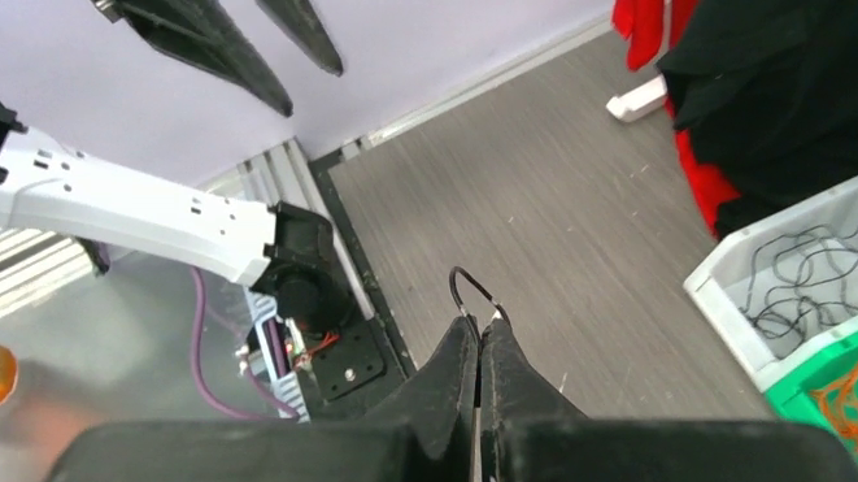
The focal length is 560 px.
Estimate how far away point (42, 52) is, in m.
0.59
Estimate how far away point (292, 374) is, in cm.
59.1
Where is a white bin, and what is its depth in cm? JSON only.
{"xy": [841, 260], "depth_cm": 52.6}
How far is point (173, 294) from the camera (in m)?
0.69
